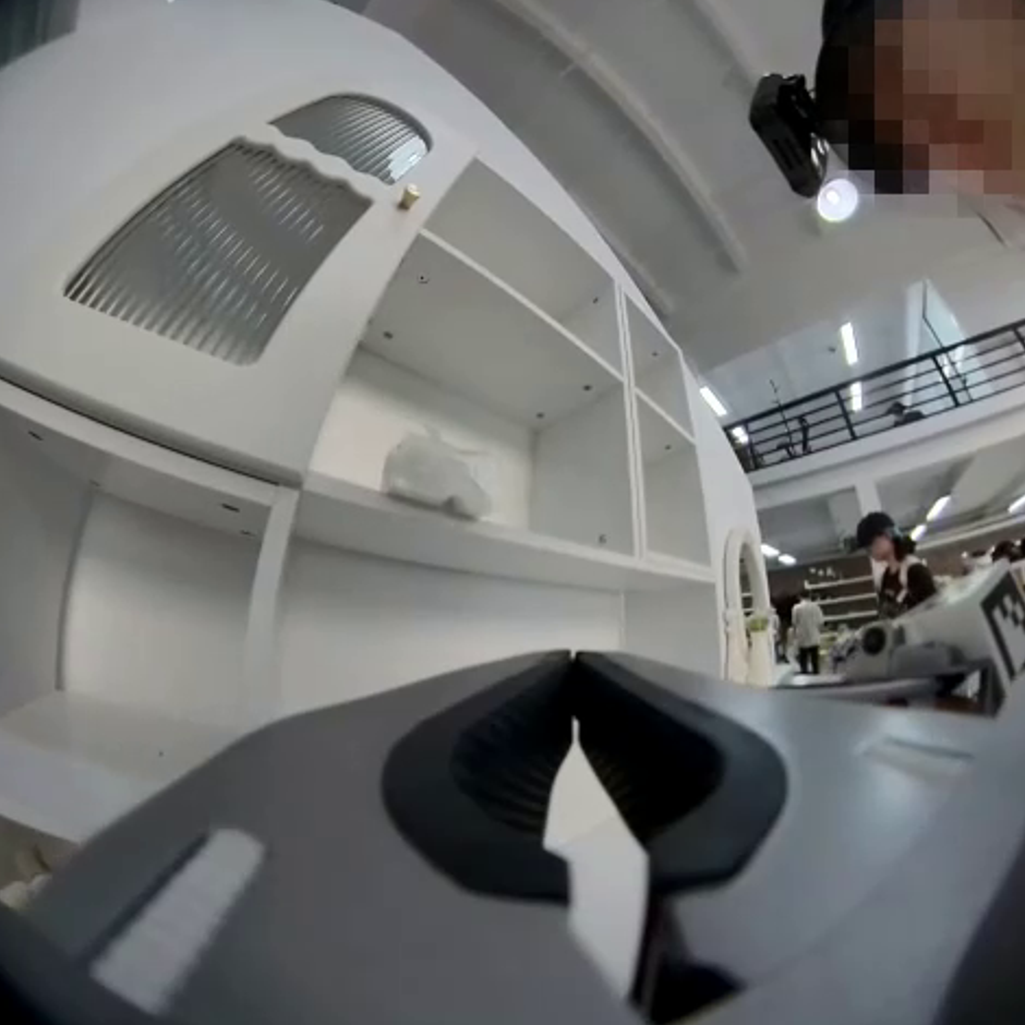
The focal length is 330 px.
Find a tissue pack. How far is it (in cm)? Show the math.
Position in the image: (430, 469)
Edge pixels: (387, 460), (483, 488)
Apparent span = sqrt((483 - 387)**2 + (488 - 460)**2) = 100 px
Physical span ~ 8.0 cm
Depth = focal length * physical span / apparent span = 330 * 8.0 / 100 = 26.4 cm
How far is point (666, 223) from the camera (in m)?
3.627
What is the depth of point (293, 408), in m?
0.184
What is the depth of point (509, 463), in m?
0.643
